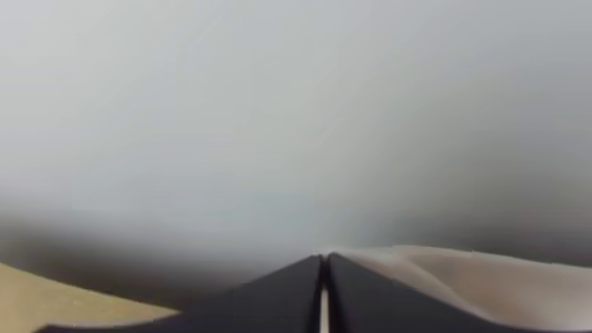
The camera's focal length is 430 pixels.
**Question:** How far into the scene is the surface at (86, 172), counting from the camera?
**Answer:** About 13.4 in.

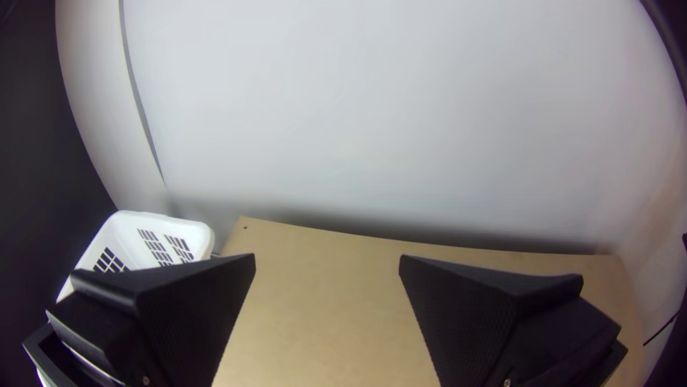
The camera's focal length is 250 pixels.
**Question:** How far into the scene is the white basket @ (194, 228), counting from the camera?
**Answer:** About 16.7 in.

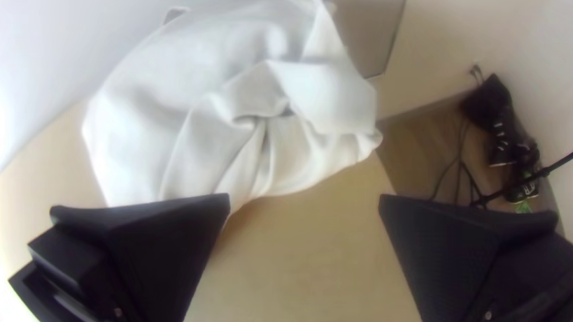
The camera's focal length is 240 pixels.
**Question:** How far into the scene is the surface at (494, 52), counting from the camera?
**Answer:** About 27.0 in.

